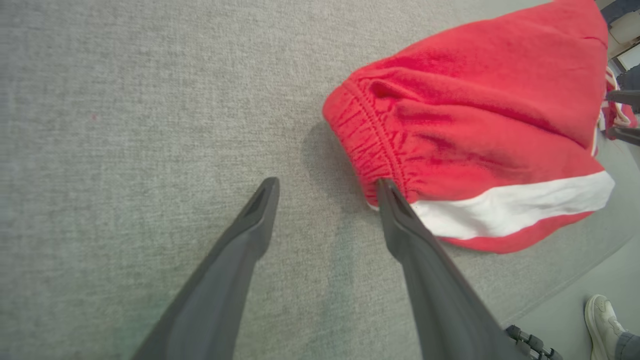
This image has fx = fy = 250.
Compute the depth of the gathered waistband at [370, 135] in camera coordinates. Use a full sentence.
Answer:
From the viewpoint of this photo, the gathered waistband at [370, 135] is 97 millimetres away.
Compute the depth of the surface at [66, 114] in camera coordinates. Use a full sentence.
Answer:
From the viewpoint of this photo, the surface at [66, 114] is 88 millimetres away.
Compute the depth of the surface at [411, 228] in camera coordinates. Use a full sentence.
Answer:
From the viewpoint of this photo, the surface at [411, 228] is 75 millimetres away.
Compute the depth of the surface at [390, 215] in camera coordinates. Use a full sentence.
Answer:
From the viewpoint of this photo, the surface at [390, 215] is 82 millimetres away.
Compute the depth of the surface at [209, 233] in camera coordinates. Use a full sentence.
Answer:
From the viewpoint of this photo, the surface at [209, 233] is 97 millimetres away.
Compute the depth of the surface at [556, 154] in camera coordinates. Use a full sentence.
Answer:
From the viewpoint of this photo, the surface at [556, 154] is 134 millimetres away.
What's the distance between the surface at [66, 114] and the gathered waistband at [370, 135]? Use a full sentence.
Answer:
The direct distance between the surface at [66, 114] and the gathered waistband at [370, 135] works out to 119 millimetres.
